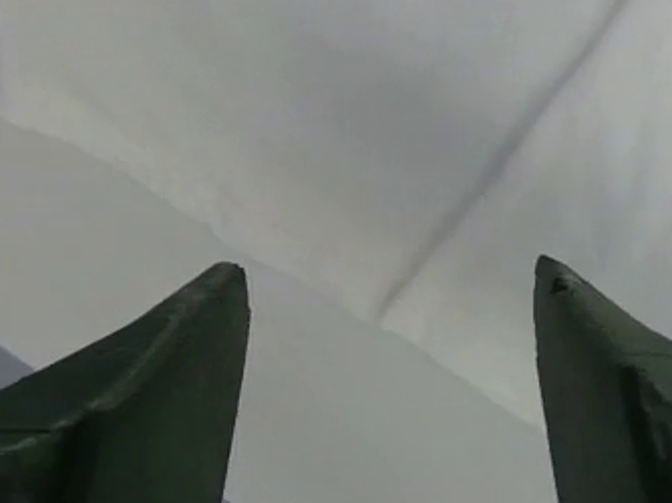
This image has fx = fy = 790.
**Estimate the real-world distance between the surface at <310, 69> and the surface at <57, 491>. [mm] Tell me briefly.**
Best guess: 243 mm.

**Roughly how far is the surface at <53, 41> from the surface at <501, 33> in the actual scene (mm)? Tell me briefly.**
Looks like 194 mm.

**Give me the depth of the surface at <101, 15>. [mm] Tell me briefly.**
320 mm.

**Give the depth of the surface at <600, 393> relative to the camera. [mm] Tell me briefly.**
The surface at <600, 393> sits about 99 mm away.

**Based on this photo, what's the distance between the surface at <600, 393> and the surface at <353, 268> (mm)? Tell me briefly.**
It comes to 237 mm.

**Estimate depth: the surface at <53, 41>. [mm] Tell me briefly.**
Roughly 337 mm from the viewpoint.

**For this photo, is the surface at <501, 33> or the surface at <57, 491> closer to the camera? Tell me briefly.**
It looks like the surface at <57, 491> is nearer.

